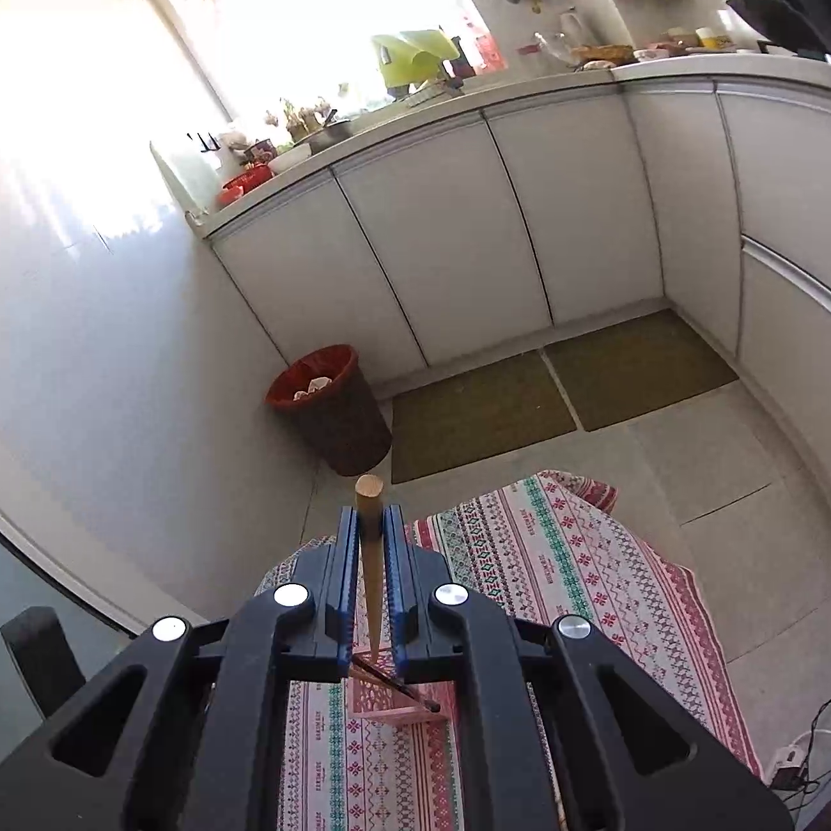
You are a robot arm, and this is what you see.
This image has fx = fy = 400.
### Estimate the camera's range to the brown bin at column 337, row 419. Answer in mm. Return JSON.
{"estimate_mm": 991}

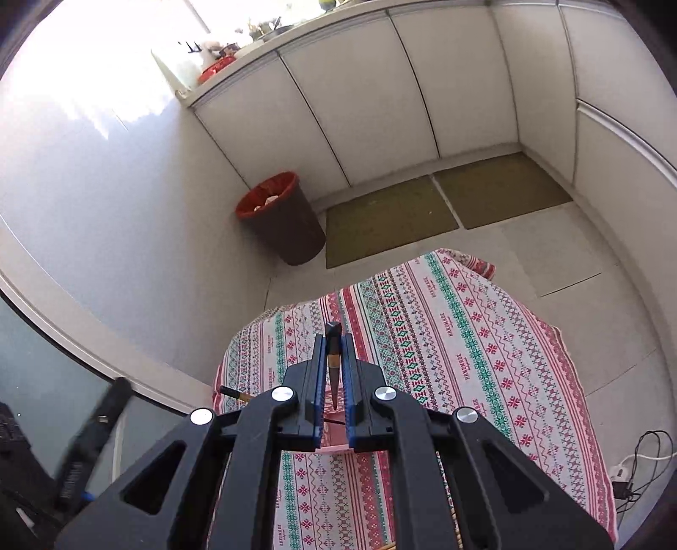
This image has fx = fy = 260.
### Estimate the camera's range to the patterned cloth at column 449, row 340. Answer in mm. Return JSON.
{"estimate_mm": 347}

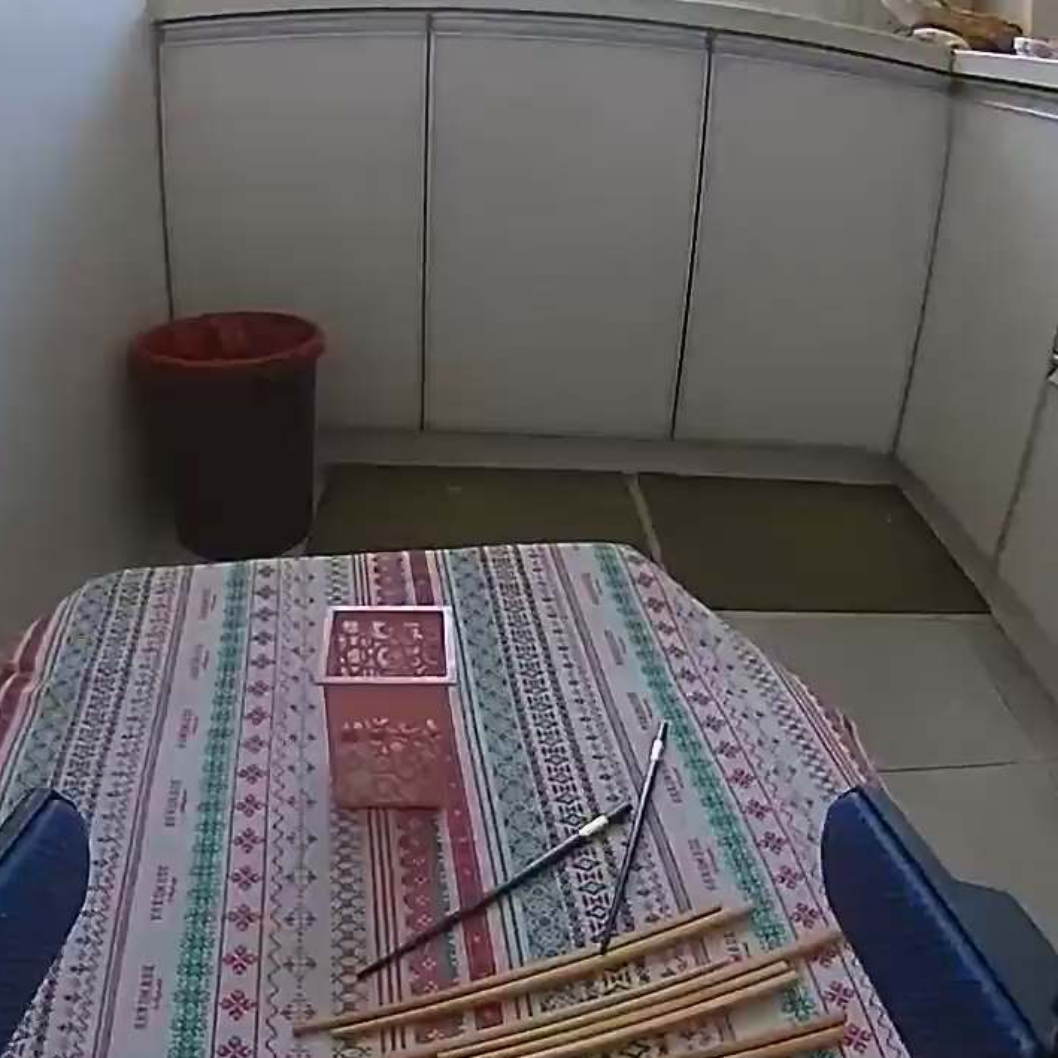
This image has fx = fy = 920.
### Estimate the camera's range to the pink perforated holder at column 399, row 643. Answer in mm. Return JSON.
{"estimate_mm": 565}

